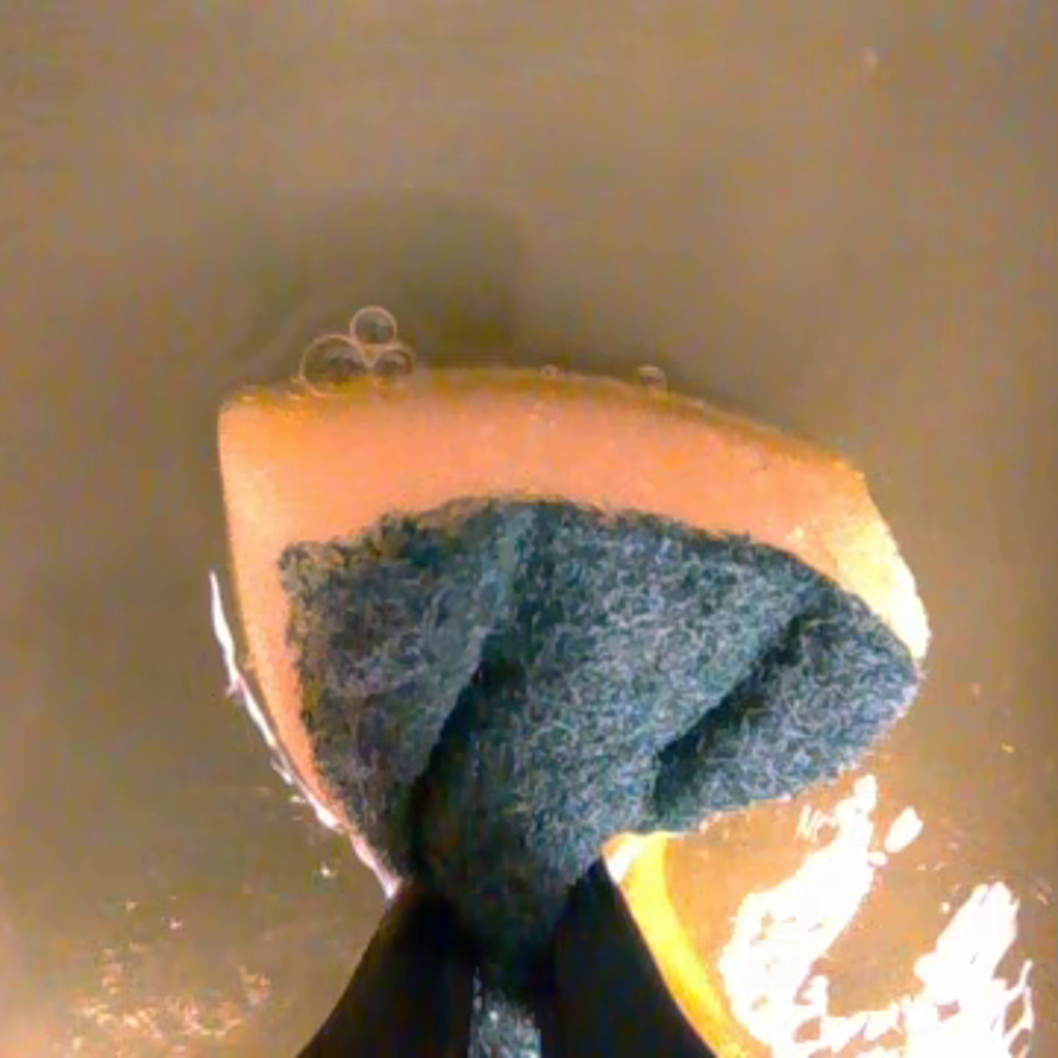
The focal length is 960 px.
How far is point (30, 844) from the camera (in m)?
0.090
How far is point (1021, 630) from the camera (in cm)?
10.0
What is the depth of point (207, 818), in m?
0.092
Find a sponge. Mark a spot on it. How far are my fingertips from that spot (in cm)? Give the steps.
Where the fingertips would meet: at (509, 869), depth: about 9.5 cm
Sponge: at (577, 583), depth: about 7.8 cm
Ahead = object depth - fingertip depth = 7.8 - 9.5 = -1.7 cm
Right of the fingertips: about 0.6 cm
Down from the fingertips: about -2.9 cm
Distance = sqrt(ahead^2 + right^2 + down^2) = sqrt((-1.7)^2 + 0.6^2 + (-2.9)^2) = 3.4 cm
